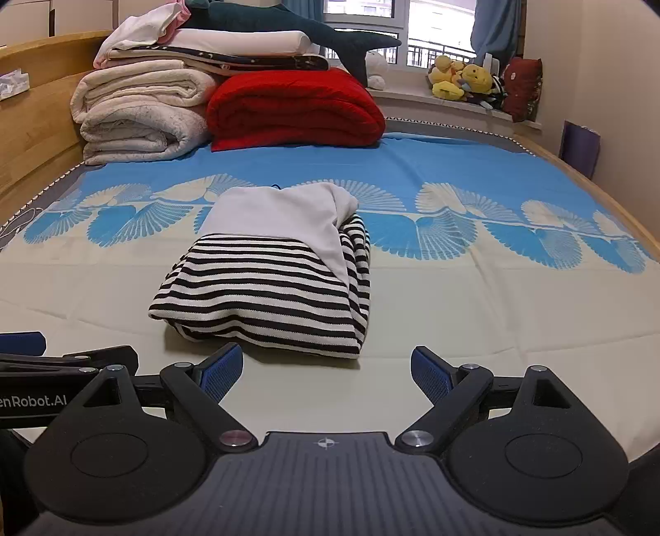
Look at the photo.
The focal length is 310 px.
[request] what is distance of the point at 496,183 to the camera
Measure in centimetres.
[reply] around 75.6 centimetres
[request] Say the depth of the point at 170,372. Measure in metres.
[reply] around 0.082 metres
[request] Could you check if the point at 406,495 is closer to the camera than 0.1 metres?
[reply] yep
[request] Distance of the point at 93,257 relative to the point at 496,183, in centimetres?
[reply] around 97.9 centimetres
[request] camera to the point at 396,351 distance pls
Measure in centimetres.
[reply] around 31.1 centimetres
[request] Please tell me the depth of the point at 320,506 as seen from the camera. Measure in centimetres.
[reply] around 3.9 centimetres
